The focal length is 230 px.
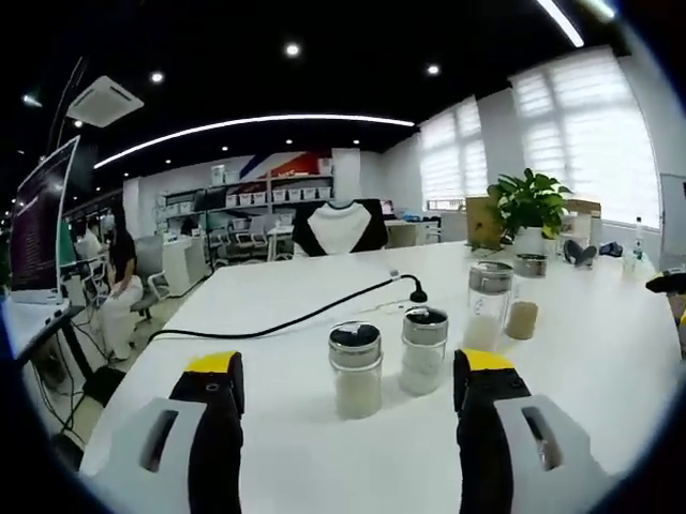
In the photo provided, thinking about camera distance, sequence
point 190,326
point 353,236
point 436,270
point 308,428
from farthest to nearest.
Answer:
point 353,236 → point 436,270 → point 190,326 → point 308,428

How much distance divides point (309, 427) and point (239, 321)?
0.907 feet

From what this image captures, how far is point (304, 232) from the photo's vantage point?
1.12 m

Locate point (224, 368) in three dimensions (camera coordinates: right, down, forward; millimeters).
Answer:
(-57, 52, 81)

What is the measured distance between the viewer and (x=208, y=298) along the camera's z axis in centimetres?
49.5

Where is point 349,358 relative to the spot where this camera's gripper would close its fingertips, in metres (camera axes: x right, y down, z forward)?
(0.002, 0.029, 0.037)

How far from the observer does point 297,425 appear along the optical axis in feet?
0.54

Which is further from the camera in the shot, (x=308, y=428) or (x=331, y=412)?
(x=331, y=412)

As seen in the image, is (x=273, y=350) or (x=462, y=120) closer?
(x=273, y=350)

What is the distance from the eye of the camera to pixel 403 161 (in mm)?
4570

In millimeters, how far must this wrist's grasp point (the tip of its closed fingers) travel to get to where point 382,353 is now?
69

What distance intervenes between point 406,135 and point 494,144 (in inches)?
96.28

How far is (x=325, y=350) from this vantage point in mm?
294

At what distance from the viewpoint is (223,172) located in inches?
165.08

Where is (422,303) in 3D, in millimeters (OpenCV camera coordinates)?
(146, 98, 431)

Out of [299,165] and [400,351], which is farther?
[299,165]

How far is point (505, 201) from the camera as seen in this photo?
788mm

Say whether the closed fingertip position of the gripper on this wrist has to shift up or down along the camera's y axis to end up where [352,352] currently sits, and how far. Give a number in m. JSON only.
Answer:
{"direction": "down", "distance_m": 0.024}

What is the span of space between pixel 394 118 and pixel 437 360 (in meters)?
4.68

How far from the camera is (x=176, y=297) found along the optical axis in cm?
248.5

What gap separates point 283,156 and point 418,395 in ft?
17.78

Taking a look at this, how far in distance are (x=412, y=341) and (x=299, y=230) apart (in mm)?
1004

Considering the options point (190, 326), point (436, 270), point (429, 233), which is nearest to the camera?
point (190, 326)

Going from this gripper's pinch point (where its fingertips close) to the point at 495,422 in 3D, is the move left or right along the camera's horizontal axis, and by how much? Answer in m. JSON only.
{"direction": "right", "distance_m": 0.049}

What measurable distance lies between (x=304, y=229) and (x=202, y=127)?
11.564 feet

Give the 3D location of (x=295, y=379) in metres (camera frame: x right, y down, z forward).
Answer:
(-0.065, 0.148, 0.233)

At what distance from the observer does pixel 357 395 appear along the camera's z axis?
17.0 cm
